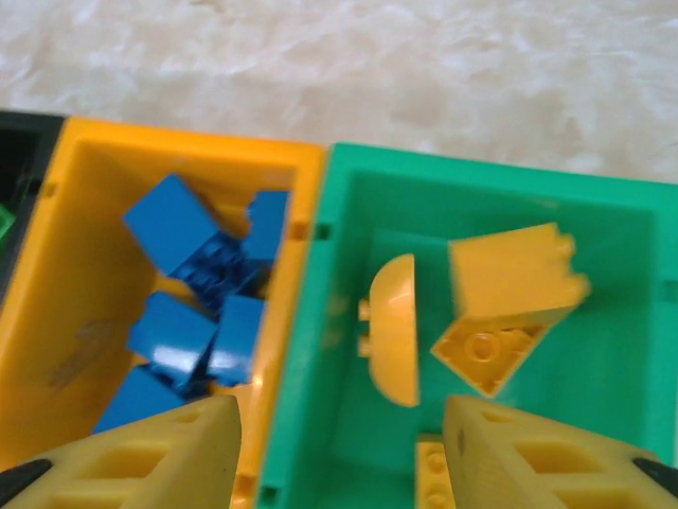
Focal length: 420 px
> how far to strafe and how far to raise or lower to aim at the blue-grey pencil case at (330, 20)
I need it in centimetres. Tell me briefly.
I can't find the blue-grey pencil case in this picture.
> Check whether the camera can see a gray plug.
No.
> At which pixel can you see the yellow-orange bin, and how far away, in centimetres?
(79, 212), 18.4 centimetres
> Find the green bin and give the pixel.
(318, 350)
